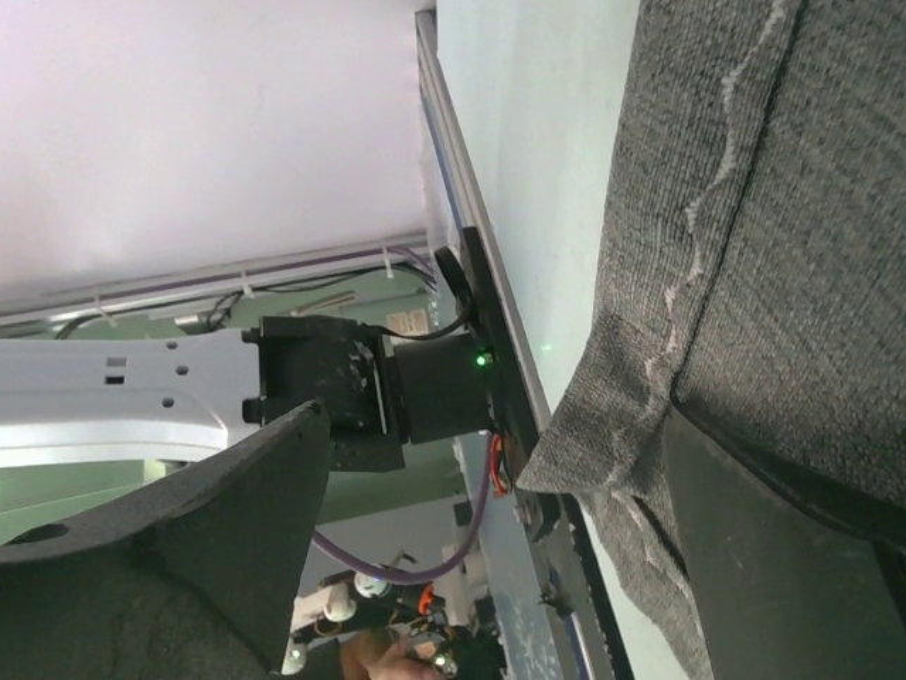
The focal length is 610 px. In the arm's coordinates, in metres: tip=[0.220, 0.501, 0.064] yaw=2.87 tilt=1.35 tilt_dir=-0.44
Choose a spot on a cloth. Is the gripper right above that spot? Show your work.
Cloth: at (848, 268)
Spot straight below the gripper: (620, 388)
Gap right in the image ≈ 0.036 m
Gap up in the image ≈ 0.059 m
Image right, in the arm's axes = (cos(yaw), sin(yaw)) = (cos(2.87), sin(2.87)) = (-0.963, 0.268)
Image up, in the arm's axes = (-sin(yaw), cos(yaw)) = (-0.268, -0.963)
Move = gap right · image right + gap up · image up = 0.036 · (-0.963, 0.268) + 0.059 · (-0.268, -0.963) = (-0.050, -0.047) m
New position = tip + move = (0.220, 0.501) + (-0.050, -0.047) = (0.170, 0.454) m
Length of the move = √((-0.050)² + (-0.047)²) = 0.069 m
Lined up (within 0.02 m)? 0.069 ≥ 0.02, so no
